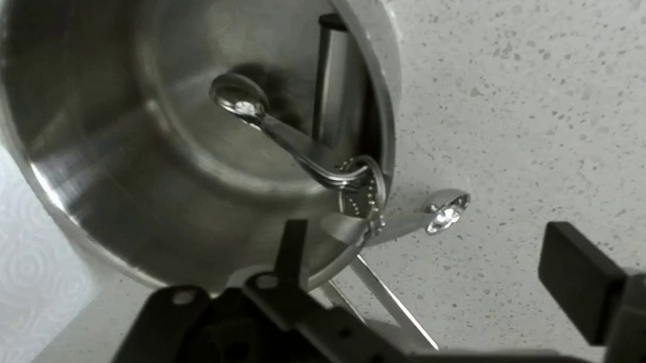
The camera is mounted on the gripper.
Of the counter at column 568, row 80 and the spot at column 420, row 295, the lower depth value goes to the counter at column 568, row 80.
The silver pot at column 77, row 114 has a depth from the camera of 24.9 centimeters.
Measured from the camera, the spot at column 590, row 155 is 26.4 centimeters away.
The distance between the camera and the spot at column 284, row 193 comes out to 29.6 centimeters.
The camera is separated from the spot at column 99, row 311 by 42.1 centimeters.
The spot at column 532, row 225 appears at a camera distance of 29.0 centimeters.
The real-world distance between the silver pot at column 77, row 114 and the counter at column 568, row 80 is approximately 25.1 centimeters.
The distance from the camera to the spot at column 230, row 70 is 28.6 centimeters.
